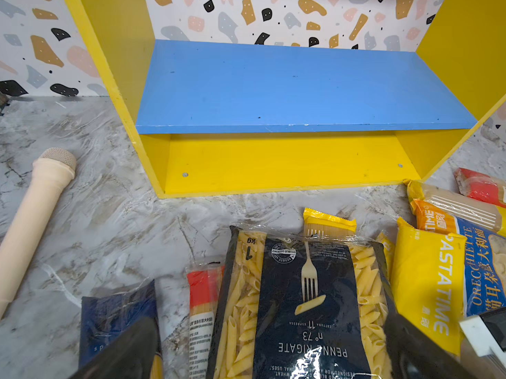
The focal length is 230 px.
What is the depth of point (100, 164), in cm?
41.2
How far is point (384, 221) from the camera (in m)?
0.416
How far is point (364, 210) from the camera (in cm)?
42.3
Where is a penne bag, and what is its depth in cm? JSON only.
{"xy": [299, 336], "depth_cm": 22.8}
